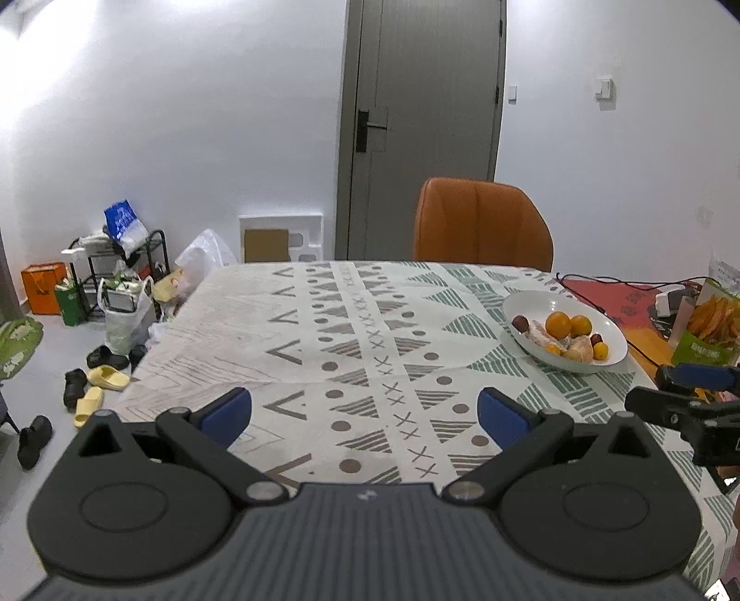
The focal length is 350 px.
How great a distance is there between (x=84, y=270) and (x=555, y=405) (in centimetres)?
240.3

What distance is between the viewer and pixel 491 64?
150.4 cm

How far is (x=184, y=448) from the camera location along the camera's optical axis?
69 millimetres

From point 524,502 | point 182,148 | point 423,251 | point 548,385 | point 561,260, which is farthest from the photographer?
point 182,148

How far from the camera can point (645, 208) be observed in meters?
0.81

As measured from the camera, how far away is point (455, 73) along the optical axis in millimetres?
1522

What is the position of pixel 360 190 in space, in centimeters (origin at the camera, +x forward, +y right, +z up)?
(178.2, -3.4, 63.8)

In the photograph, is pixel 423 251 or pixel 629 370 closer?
pixel 629 370

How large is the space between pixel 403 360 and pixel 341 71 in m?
1.67

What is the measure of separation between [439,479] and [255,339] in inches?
11.08

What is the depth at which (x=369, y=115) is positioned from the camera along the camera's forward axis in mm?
1598

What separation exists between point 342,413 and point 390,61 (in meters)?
1.81

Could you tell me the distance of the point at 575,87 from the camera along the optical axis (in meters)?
1.01

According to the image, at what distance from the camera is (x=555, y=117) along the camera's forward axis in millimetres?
1195

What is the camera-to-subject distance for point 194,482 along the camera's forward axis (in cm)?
5.6

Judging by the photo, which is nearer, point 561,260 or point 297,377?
point 297,377

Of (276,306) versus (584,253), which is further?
(584,253)

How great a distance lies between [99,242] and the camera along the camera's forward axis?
148.7cm

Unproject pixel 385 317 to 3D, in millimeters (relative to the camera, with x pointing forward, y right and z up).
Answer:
(494, 27, -12)

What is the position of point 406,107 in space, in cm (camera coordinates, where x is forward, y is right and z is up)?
(159.3, 20.9, 107.1)

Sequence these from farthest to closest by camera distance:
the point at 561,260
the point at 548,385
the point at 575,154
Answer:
the point at 561,260
the point at 575,154
the point at 548,385

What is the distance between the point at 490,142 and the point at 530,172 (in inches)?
15.54

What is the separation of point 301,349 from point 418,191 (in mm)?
1617
